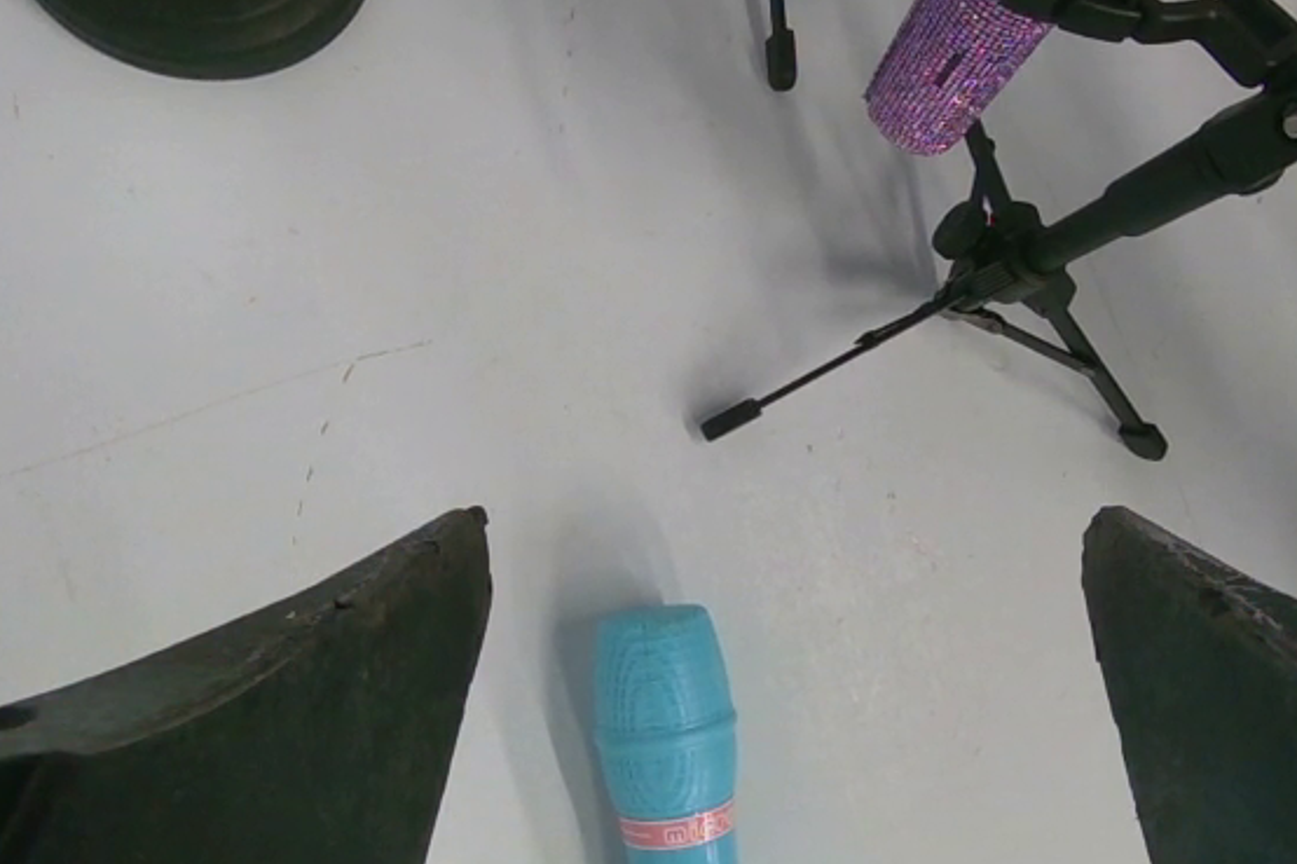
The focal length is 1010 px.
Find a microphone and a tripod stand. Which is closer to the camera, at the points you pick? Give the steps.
Microphone: at (661, 673), depth ~ 30.8 cm
Tripod stand: at (1005, 254), depth ~ 34.5 cm
Depths: 30.8 < 34.5
Answer: microphone
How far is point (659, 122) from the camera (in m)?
0.38
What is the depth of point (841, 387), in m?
0.39
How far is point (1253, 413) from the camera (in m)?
0.46
